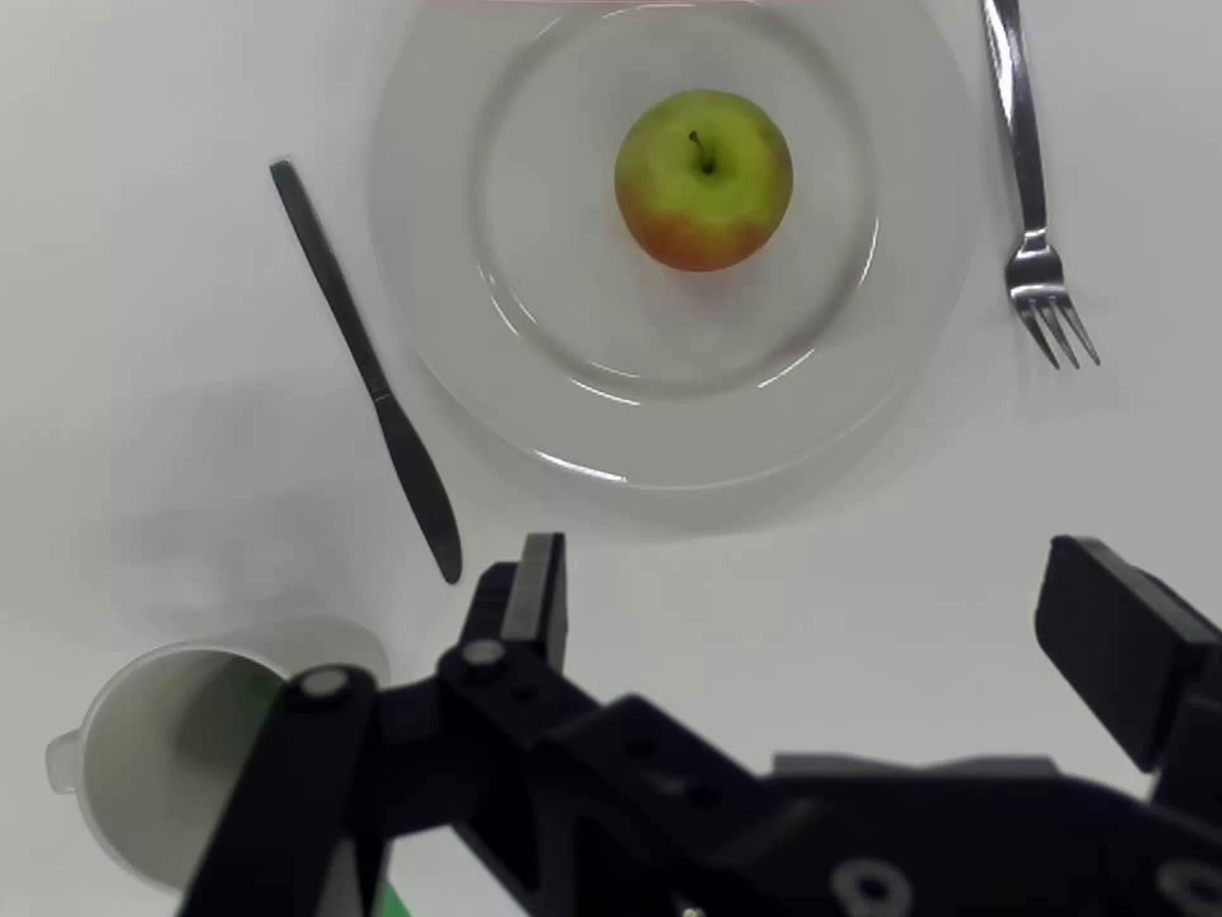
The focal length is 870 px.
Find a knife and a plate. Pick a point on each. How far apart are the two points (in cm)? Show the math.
Knife: pixel (411, 460), depth ≈ 39.4 cm
Plate: pixel (671, 380), depth ≈ 38.1 cm
Offset in the image plane ≈ 12.2 cm
Depth offset = 39.4 - 38.1 = 1.3 cm
Distance = √(offset in the image plane² + depth offset²) = √(12.2² + 1.3²) = 12.3 cm
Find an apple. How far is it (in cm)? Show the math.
Location: (705, 161)
Opposite edges: (628, 229), (778, 130)
Apparent span = √((778 - 628)² + (229 - 130)²) = 180 px
True span ≈ 6.5 cm
Depth = focal length · true span / apparent span = 870 · 6.5 / 180 = 31.4 cm
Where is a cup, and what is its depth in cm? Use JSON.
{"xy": [157, 749], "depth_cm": 32.1}
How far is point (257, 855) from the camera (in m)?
0.080
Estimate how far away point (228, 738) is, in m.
0.358
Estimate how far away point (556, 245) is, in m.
0.381
